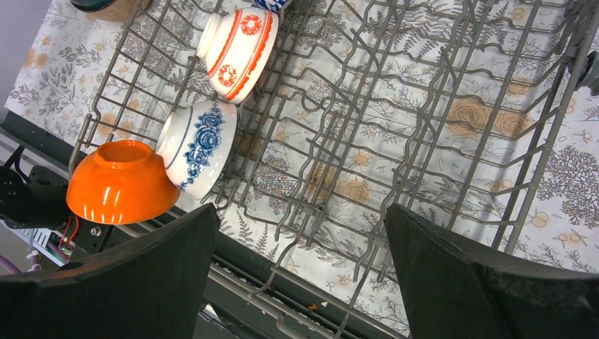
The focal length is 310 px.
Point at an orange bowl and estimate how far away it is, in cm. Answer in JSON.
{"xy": [121, 192], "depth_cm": 31.4}
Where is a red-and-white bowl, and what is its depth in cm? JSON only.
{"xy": [236, 45], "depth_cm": 30.5}
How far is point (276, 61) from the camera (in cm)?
39.3
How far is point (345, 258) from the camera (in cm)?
33.6
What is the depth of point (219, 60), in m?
0.315
